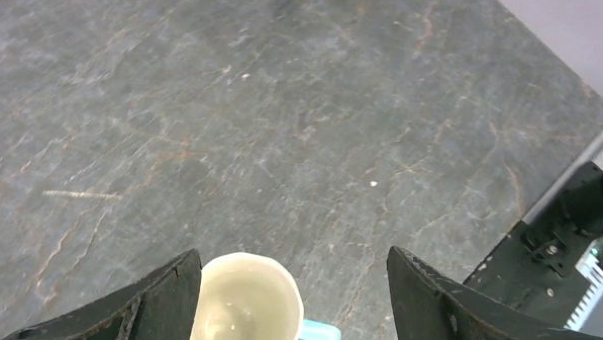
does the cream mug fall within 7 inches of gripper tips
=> No
